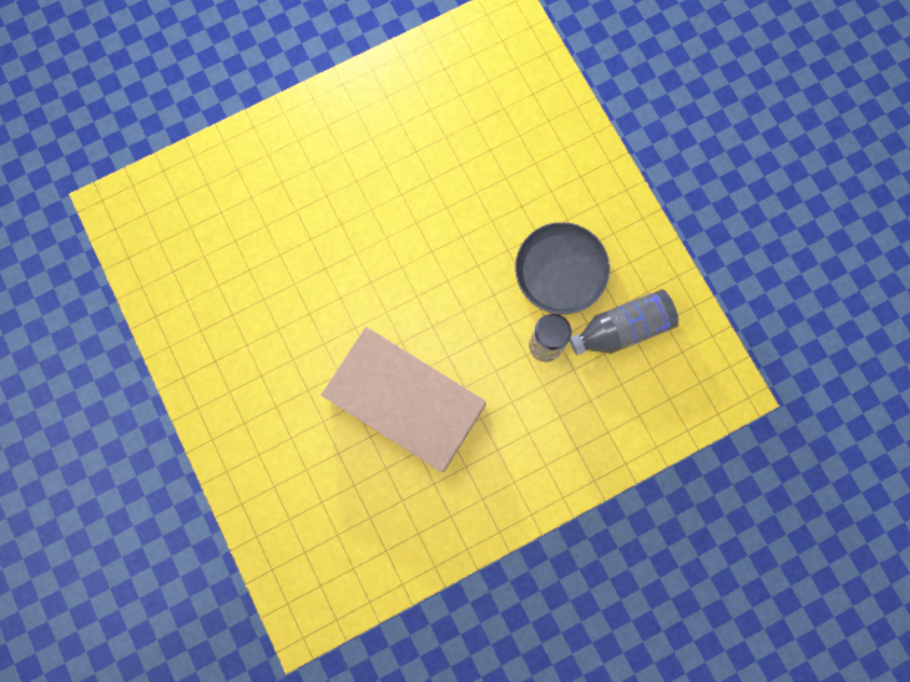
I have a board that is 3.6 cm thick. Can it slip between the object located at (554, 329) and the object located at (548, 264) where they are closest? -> no
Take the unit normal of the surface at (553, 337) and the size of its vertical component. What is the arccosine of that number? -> 1°
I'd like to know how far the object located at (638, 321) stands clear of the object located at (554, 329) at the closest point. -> 0.9 cm
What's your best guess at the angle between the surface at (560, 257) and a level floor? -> 0°
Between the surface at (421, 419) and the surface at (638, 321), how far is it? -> 35.8 cm
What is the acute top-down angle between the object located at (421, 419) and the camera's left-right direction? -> 32°
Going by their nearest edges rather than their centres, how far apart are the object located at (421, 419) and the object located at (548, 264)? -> 17.1 cm
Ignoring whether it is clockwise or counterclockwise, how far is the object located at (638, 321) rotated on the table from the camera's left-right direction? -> 22°
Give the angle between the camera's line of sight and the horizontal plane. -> 80°
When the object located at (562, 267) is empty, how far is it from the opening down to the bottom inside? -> 2.6 cm
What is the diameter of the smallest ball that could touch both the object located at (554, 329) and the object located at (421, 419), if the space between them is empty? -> 10.7 cm
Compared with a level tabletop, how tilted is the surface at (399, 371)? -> 0°
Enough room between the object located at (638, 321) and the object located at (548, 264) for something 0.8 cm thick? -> yes
